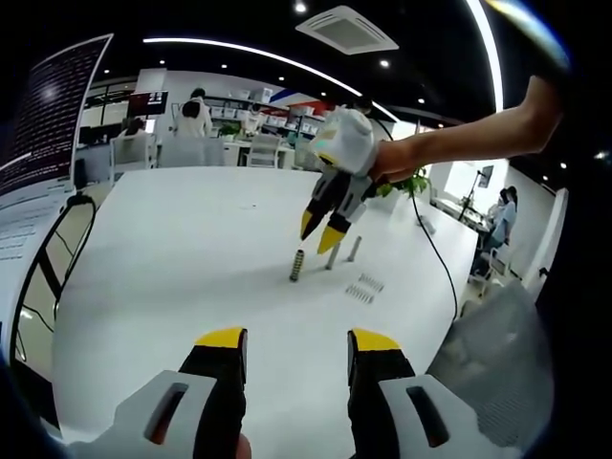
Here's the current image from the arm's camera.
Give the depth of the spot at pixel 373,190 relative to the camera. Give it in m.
0.269
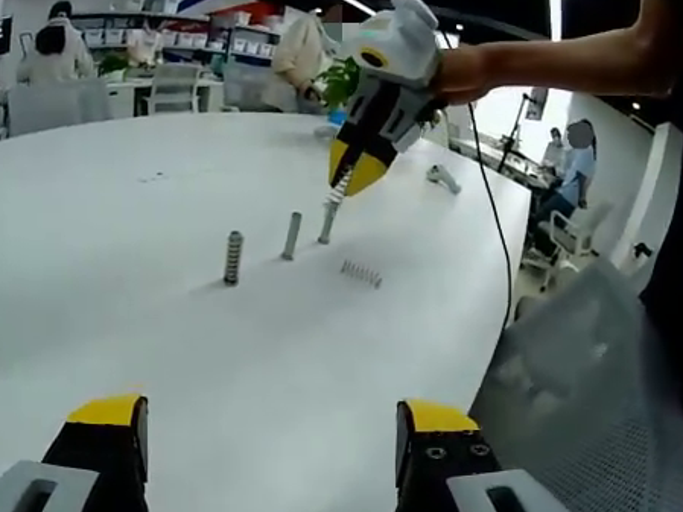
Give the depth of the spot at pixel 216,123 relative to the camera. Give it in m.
0.961
